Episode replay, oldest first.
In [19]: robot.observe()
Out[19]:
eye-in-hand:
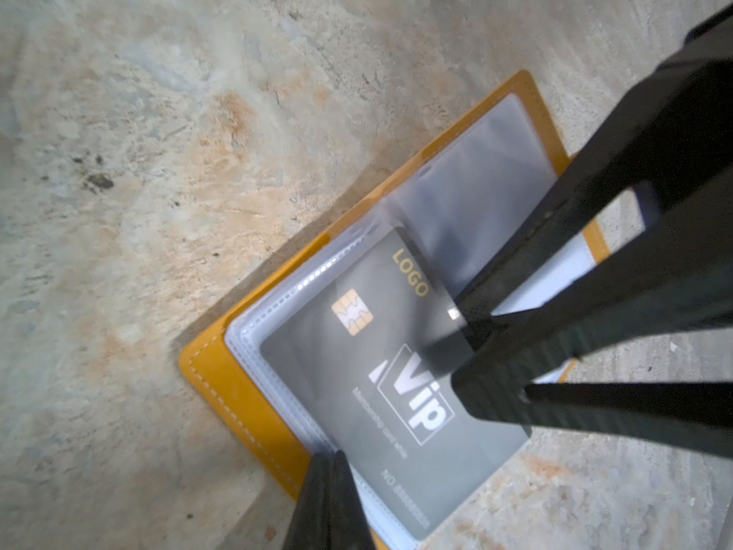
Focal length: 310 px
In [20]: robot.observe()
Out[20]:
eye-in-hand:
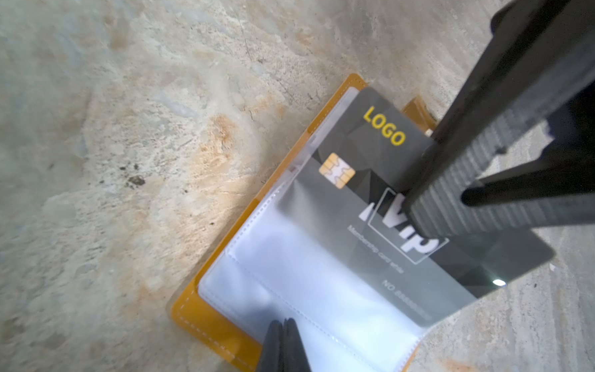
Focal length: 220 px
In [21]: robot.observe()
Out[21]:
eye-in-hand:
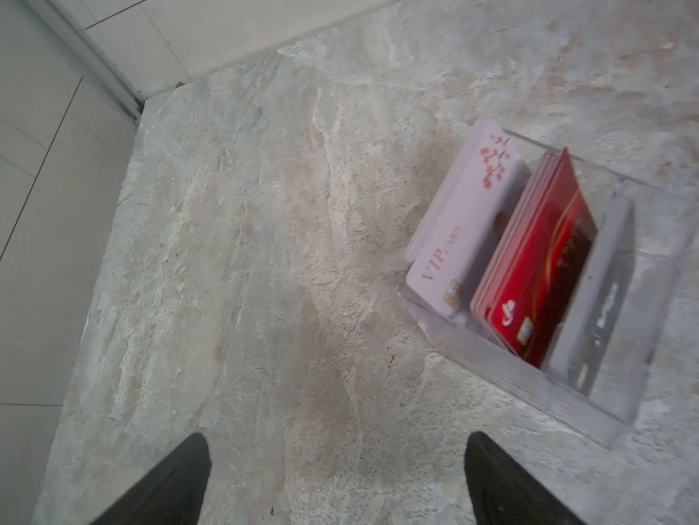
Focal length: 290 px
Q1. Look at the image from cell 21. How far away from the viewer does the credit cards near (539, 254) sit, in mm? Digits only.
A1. 141

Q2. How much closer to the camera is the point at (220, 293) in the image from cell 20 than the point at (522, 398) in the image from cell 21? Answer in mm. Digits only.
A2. 69

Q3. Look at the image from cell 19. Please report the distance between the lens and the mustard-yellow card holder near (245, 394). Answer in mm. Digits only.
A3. 84

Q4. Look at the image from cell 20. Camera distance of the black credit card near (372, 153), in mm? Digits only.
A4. 79

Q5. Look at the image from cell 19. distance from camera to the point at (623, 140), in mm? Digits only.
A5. 83

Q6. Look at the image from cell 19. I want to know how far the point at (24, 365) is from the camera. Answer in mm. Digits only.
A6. 65

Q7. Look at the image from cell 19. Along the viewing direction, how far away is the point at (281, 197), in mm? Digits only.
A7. 104

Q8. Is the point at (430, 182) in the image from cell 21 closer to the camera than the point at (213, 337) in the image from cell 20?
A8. No.

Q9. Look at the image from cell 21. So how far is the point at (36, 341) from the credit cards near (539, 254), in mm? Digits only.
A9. 435

